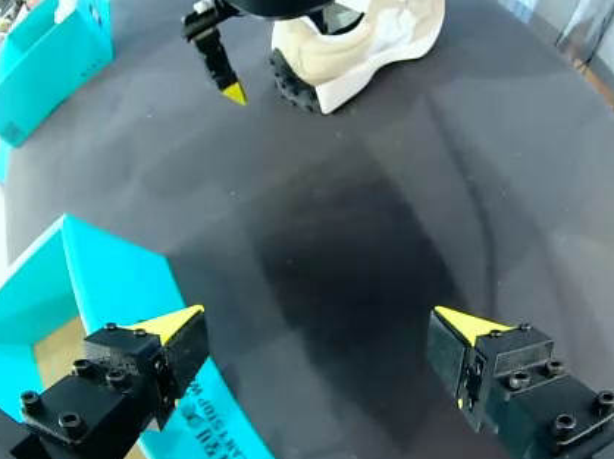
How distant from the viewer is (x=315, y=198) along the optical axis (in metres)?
0.30

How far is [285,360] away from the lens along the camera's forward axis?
267 mm

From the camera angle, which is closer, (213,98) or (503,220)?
(503,220)

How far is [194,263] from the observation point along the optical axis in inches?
11.95

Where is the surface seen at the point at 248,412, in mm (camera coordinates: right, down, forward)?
(-56, 176, 257)

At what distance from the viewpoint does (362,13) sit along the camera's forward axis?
0.26 metres

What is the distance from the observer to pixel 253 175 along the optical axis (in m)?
0.32

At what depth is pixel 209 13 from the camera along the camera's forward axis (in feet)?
0.65

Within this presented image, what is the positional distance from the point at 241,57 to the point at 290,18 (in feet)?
0.83

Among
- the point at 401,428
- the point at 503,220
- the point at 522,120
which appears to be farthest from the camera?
the point at 522,120

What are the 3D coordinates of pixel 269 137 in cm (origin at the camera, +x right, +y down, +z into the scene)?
(-4.2, -10.2, 33.2)

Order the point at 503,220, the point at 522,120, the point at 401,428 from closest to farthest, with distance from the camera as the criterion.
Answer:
the point at 401,428, the point at 503,220, the point at 522,120

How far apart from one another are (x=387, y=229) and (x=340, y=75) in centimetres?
16.8

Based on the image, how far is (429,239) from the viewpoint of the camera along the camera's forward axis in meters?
0.28

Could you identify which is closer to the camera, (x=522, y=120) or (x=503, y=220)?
(x=503, y=220)

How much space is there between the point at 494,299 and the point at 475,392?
229 mm

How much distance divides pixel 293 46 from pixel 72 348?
431 mm

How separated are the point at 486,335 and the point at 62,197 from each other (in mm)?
508

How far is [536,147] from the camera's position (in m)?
0.29

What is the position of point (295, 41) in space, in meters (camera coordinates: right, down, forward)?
(-0.012, -0.173, 0.250)

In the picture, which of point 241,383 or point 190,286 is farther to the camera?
point 190,286

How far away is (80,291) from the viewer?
0.521 feet

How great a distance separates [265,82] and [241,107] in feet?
0.15
